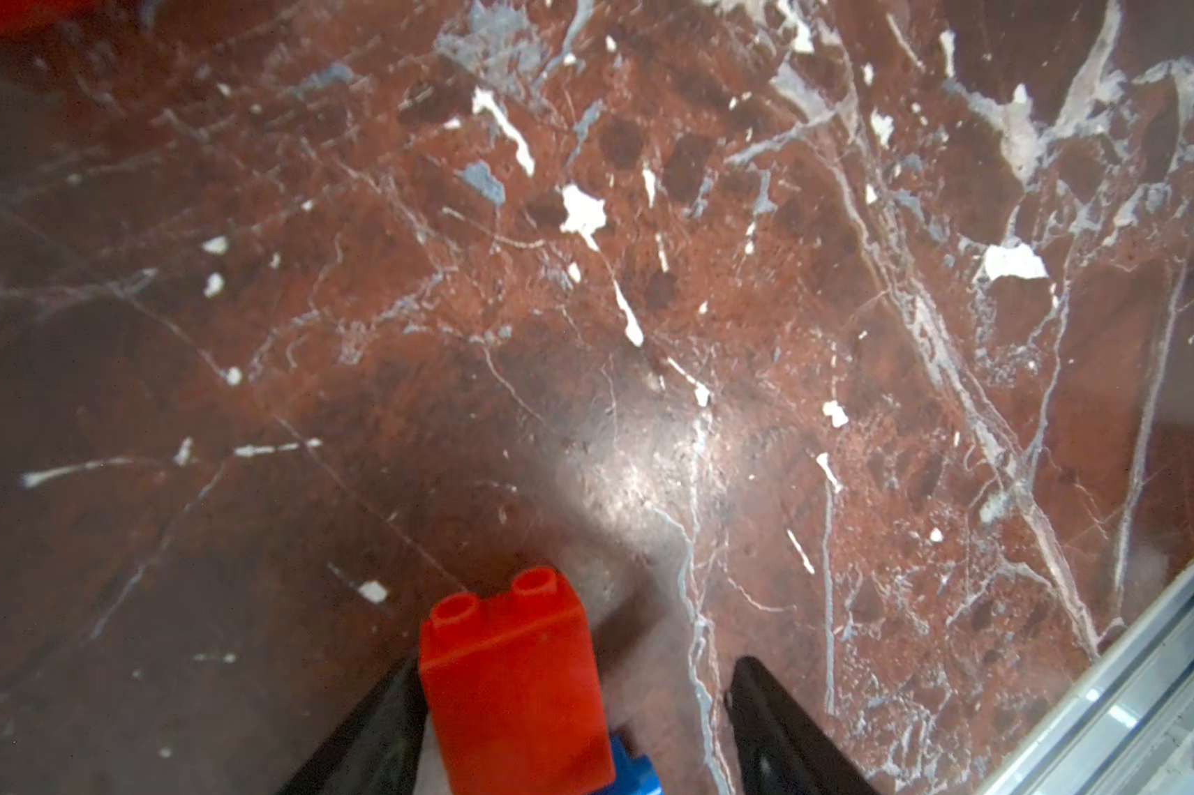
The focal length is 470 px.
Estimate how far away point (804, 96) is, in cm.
11.0
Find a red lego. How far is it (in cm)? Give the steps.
Pixel: (508, 672)
Edges: (433, 724), (598, 680)
Size in pixels = sqrt((598 - 433)^2 + (724 - 680)^2) = 171 px
True size ≈ 3.1 cm
Distance from the camera = focal length * true size / size in pixels = 470 * 3.1 / 171 = 8.5 cm
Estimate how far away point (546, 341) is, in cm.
9.8
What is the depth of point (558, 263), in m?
0.097
